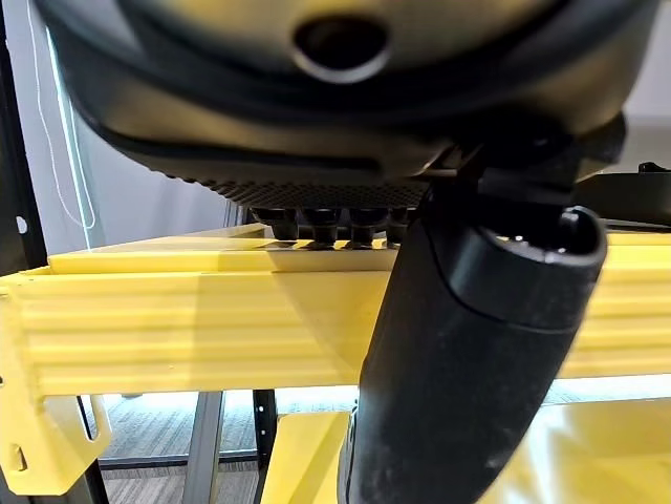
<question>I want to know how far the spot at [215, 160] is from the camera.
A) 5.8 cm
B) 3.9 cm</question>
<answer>A</answer>
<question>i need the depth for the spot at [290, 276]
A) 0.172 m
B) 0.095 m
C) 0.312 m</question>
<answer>B</answer>
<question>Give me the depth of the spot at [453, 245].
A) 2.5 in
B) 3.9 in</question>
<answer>A</answer>
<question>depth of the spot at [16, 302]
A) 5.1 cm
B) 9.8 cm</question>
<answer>B</answer>
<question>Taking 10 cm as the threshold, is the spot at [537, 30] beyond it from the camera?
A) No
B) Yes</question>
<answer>A</answer>
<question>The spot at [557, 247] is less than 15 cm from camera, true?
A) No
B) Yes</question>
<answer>B</answer>
